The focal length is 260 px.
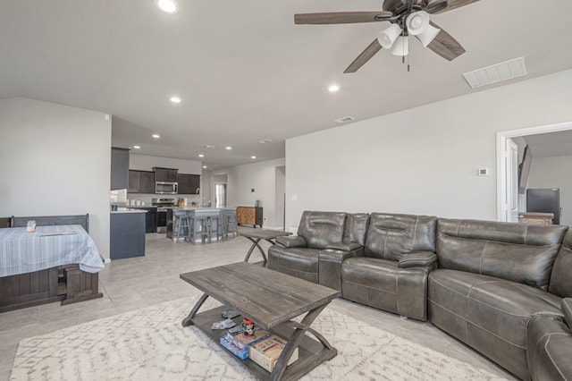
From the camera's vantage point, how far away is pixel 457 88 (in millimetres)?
3564

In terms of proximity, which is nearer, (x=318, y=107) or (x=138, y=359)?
(x=138, y=359)

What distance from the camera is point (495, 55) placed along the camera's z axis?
2721 mm

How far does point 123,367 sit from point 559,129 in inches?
198

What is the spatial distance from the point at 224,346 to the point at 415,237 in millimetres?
2451

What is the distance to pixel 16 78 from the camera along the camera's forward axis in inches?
128

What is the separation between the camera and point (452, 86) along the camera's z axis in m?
3.47

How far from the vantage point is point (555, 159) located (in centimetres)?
789

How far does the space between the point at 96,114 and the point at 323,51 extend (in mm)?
4185

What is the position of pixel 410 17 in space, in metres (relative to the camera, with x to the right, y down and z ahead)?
(0.79, -1.09, 1.64)

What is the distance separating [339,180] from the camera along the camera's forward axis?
5520 millimetres

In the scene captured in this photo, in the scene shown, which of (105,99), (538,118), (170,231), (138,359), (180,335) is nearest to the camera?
(138,359)

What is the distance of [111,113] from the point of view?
4.63 metres

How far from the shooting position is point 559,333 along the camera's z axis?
1.45 meters

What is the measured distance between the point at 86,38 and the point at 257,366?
10.4ft

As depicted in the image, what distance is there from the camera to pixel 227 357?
1.99 metres

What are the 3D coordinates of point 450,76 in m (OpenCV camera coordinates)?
(2.01, -1.40, 3.19)

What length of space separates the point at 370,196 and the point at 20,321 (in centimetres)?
503

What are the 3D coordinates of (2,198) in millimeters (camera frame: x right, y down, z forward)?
(-4169, 125, 3824)

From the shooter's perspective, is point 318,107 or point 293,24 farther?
point 318,107

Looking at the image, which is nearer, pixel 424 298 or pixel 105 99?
pixel 424 298

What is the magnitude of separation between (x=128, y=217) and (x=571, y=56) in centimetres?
691

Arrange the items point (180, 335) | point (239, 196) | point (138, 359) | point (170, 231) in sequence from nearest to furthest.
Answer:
point (138, 359)
point (180, 335)
point (170, 231)
point (239, 196)
